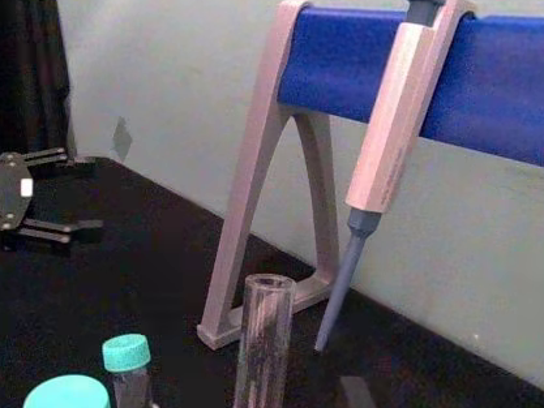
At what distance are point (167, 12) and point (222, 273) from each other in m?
0.42

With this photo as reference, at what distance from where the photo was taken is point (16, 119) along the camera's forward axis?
3.122 ft

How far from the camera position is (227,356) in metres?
0.42

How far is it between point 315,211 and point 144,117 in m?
0.41

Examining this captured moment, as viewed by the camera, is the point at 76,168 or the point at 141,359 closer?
the point at 141,359

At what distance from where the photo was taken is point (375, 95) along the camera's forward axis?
0.32 m

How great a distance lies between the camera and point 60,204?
2.289 feet

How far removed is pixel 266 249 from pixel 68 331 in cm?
24.6

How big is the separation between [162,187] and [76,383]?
22.88 inches

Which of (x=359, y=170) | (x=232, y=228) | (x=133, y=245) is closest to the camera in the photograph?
(x=359, y=170)

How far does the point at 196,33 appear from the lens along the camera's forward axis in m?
0.64

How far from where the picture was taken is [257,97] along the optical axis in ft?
1.28

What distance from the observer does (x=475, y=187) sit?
42.0cm

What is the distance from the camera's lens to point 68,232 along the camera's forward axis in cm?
36.3

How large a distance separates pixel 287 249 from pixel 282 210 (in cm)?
4.6

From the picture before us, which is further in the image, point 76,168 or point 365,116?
point 76,168

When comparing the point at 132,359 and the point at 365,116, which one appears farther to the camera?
the point at 365,116

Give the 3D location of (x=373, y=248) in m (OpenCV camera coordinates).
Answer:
(0.097, 0.043, 0.506)

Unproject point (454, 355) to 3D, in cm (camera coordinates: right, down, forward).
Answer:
(15.2, 12.7, 44.0)

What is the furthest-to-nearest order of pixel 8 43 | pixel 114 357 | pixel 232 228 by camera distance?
pixel 8 43 > pixel 232 228 > pixel 114 357

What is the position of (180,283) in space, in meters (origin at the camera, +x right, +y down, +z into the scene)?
(-0.095, 0.082, 0.522)

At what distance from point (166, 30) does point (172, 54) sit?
3.2 cm

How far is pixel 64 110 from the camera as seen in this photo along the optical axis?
974mm
